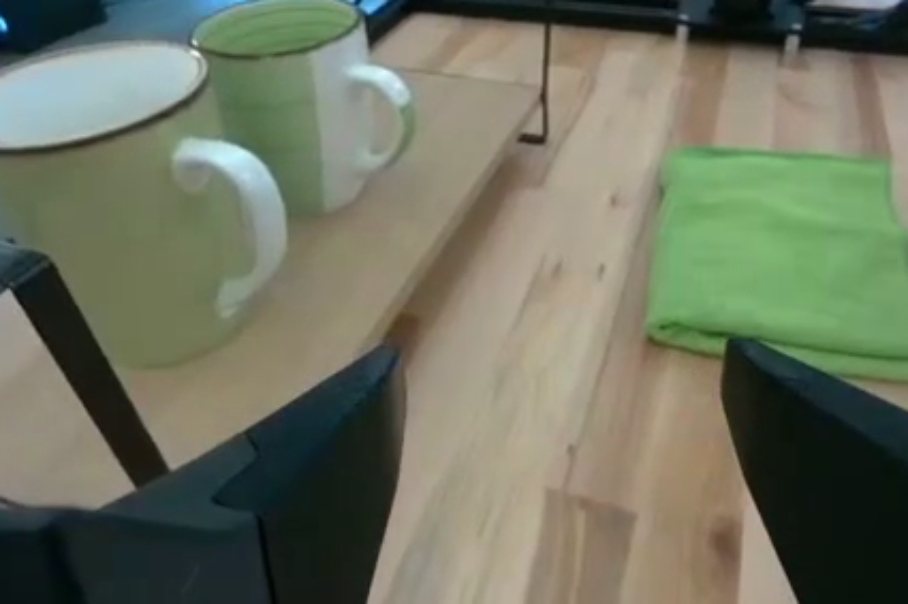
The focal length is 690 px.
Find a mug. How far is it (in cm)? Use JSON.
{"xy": [154, 205], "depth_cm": 26.4}
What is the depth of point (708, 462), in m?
0.321
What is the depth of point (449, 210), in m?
0.406
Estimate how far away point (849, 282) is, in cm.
39.3
